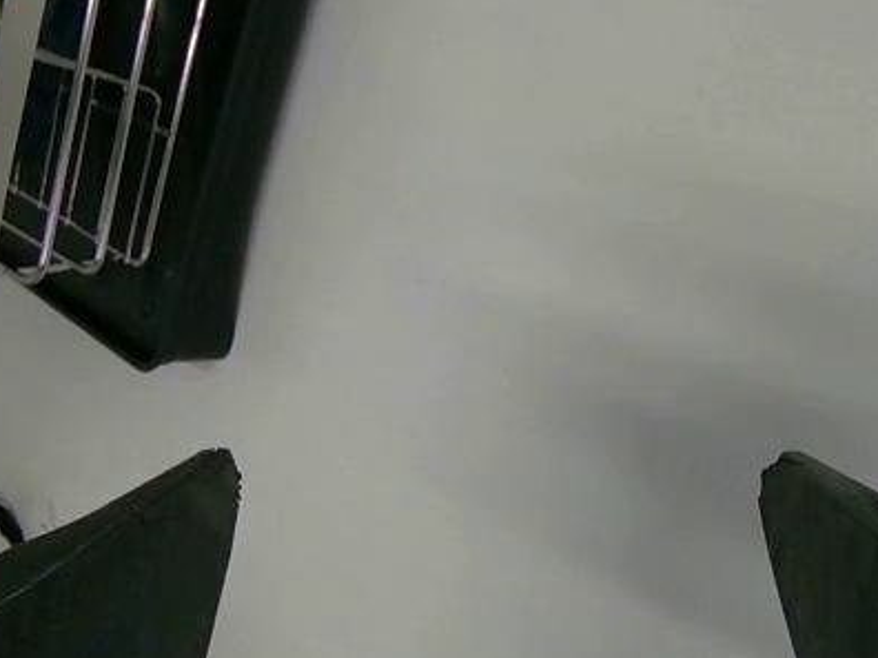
Query: Looking at the image, how far left or right of the fingertips is the rack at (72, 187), in meters? Digits only. Use signs: + is right.
Result: -0.206
Query: Along the gripper's pointing direction, would the rack lie beyond a 0.1 m advance? Reply YES or NO.
Result: YES
